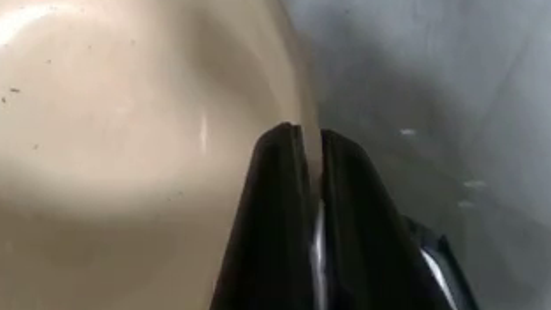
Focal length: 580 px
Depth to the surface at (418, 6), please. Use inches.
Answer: Roughly 24.5in from the viewpoint.
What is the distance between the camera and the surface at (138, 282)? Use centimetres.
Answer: Looks like 17.7cm.
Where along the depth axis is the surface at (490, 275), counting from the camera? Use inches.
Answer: About 25.4in from the camera.
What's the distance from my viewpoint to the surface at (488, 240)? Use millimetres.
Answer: About 638mm from the camera.
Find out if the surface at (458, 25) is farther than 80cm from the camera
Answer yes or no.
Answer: no
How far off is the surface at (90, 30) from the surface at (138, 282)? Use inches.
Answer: Just about 3.1in.
